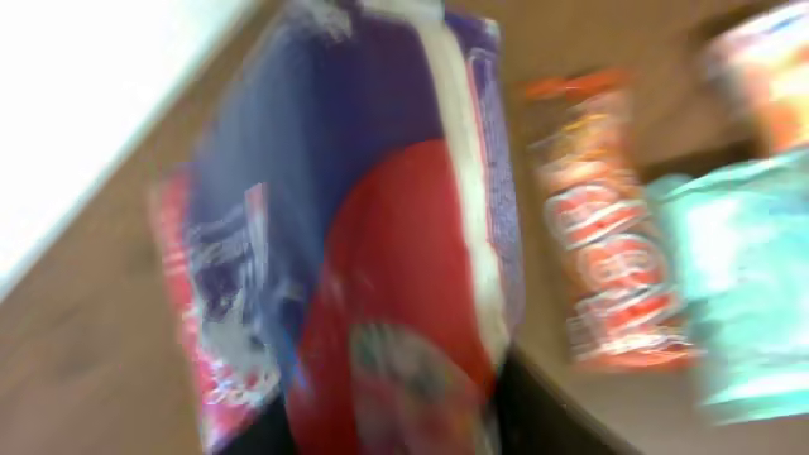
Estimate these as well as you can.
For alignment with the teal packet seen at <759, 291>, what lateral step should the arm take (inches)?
right: 7.3

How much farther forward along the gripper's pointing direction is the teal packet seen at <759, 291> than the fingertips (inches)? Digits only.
4.2

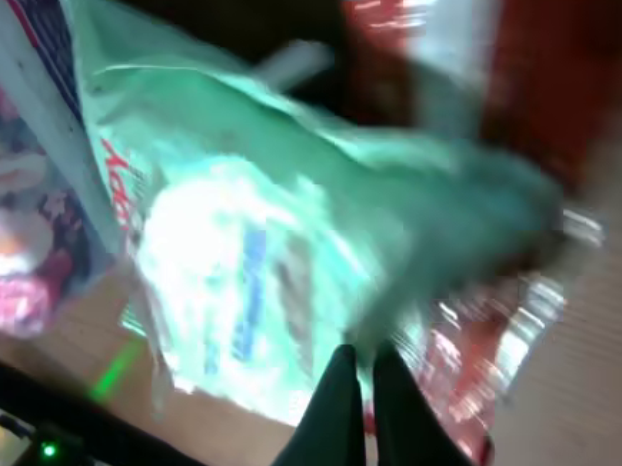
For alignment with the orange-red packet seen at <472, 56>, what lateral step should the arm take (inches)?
right: 0.8

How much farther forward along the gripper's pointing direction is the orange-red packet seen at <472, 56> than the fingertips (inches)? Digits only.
0.4

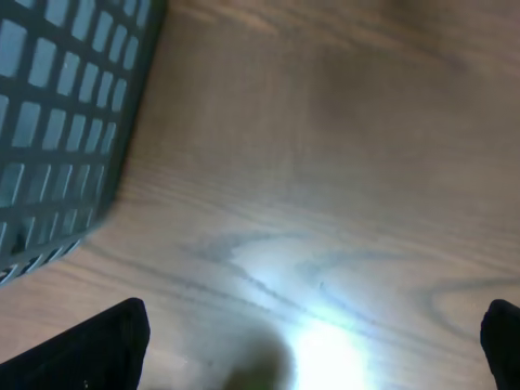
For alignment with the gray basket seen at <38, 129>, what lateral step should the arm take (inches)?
left: 6.5

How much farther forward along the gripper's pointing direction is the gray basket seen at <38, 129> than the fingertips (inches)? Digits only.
5.3

